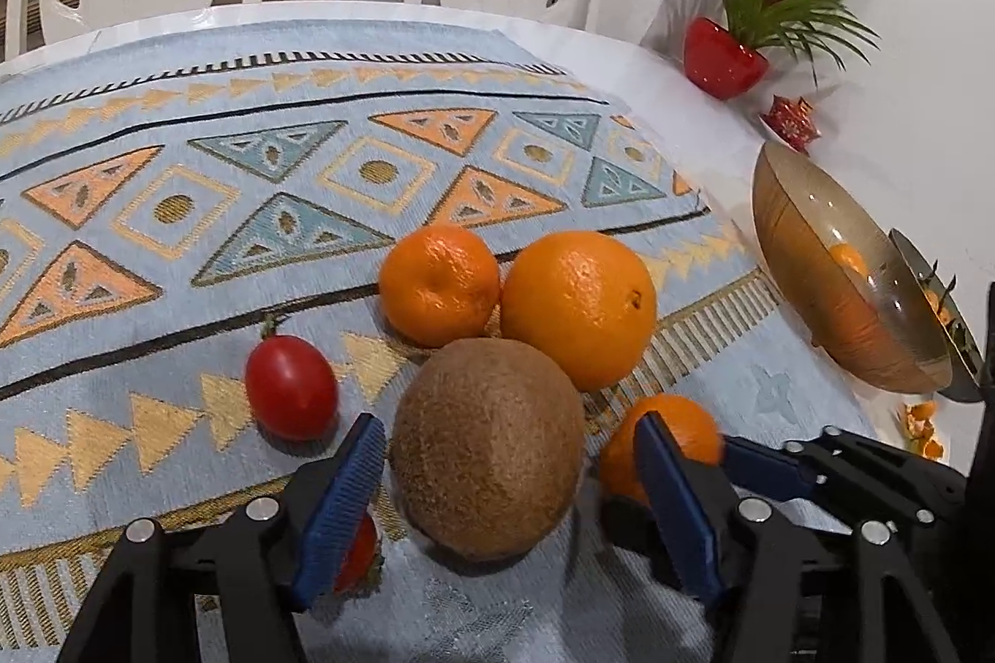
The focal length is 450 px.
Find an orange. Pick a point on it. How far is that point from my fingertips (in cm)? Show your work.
Where the fingertips would meet: pixel (505, 425), depth ≈ 13.1 cm
Orange: pixel (577, 292), depth ≈ 13.7 cm
Ahead = object depth - fingertip depth = 13.7 - 13.1 = 0.6 cm
Right of the fingertips ≈ 2.2 cm
Down from the fingertips ≈ -3.9 cm
Distance = √(ahead² + right² + down²) = √(0.6² + 2.2² + (-3.9)²) = 4.5 cm
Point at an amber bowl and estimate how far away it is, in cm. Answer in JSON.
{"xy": [861, 302], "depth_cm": 21.2}
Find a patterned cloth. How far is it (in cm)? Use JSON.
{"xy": [142, 226], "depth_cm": 13.9}
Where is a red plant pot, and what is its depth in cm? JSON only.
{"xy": [719, 65], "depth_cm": 59.6}
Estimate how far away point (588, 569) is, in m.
0.13
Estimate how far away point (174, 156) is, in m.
0.16
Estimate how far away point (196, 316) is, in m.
0.13
